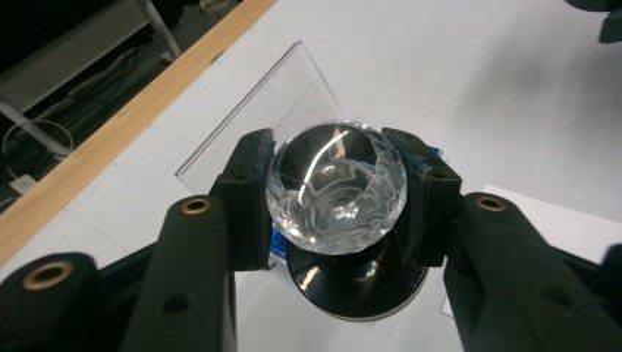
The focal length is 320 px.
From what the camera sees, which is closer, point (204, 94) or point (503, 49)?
point (503, 49)

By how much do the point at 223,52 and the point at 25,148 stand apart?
59.61 inches

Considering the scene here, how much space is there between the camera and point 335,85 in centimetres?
34.7

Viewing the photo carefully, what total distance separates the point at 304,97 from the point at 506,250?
21.2 cm

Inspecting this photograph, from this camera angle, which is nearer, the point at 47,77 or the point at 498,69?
the point at 498,69

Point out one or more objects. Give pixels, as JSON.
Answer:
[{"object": "stamp", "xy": [336, 189]}]

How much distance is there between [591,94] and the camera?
274 millimetres

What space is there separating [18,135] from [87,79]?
1.504ft

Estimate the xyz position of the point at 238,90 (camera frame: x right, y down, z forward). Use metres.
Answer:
(-0.086, -0.101, 0.374)

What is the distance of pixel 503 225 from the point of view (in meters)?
0.068

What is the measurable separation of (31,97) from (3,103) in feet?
0.348

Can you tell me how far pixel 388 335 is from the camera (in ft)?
0.655

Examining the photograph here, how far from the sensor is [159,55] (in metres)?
1.762

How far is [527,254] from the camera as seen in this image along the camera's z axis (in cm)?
6.0

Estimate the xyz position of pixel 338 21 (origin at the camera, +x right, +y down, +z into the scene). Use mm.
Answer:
(35, -205, 418)

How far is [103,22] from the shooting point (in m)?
1.436

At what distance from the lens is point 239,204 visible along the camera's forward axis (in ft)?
0.261

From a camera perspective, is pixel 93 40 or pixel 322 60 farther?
pixel 93 40
